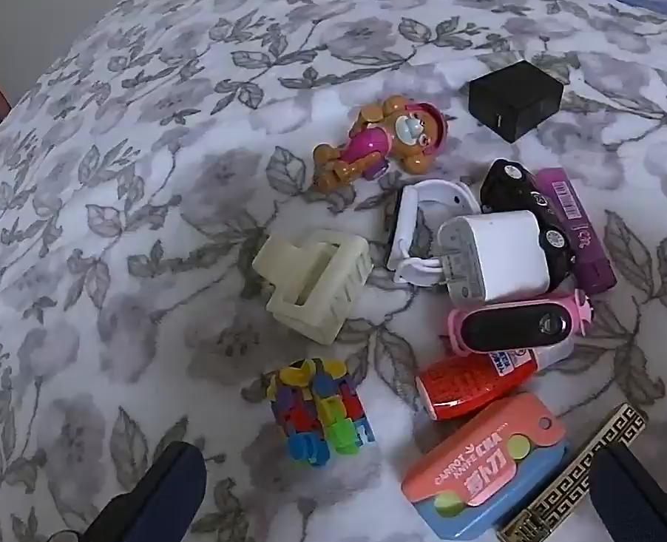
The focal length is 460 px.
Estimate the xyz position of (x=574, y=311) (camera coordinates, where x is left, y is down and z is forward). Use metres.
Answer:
(-0.097, 0.015, 0.165)

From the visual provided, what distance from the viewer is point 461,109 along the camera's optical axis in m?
0.29

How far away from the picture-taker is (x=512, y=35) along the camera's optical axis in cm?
32.6

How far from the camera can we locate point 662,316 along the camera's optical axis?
190 mm

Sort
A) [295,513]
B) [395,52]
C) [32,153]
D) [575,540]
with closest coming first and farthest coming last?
[575,540] → [295,513] → [395,52] → [32,153]

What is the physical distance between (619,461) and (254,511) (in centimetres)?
16.9

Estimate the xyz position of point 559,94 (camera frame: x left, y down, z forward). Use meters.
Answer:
(-0.143, -0.120, 0.256)

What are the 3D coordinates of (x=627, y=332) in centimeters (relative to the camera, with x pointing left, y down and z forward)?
(-14.6, 2.8, 19.2)

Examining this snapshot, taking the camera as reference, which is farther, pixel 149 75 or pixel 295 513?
pixel 149 75

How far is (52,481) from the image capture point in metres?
0.22

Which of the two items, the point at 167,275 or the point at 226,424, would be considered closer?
the point at 226,424

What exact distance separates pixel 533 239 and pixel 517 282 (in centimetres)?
2.4

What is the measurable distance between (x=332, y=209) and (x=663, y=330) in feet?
0.65

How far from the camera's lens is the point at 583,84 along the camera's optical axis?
280 millimetres

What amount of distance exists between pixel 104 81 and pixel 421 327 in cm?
46.2

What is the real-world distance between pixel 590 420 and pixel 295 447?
135mm

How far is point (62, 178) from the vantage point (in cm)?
36.8

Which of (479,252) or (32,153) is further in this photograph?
(32,153)

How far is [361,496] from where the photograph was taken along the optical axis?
186mm

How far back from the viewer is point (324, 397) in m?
0.18

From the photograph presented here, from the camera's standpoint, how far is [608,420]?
174mm

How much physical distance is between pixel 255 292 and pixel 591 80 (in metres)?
0.28

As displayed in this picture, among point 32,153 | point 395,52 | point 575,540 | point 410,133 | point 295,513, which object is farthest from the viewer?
point 32,153
